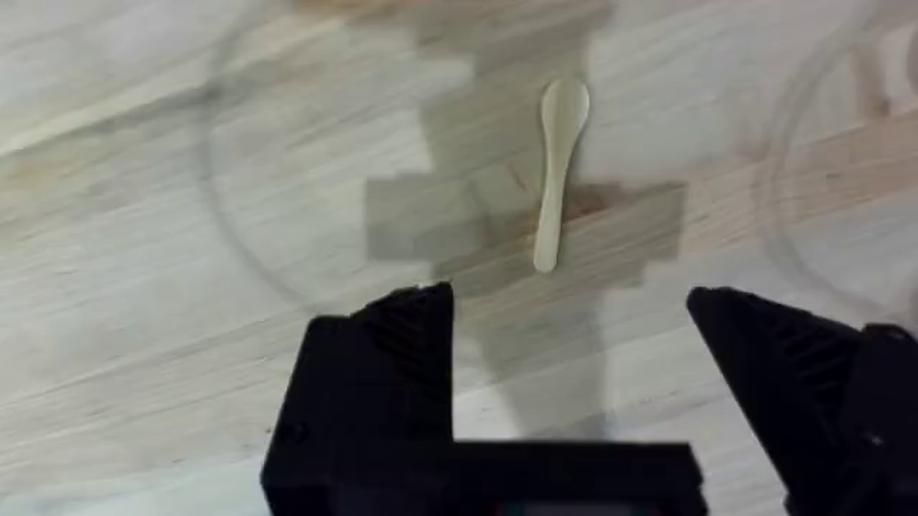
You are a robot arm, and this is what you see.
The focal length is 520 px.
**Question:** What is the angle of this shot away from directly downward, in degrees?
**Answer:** 18

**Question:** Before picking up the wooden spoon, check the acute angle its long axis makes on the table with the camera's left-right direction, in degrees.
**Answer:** 89

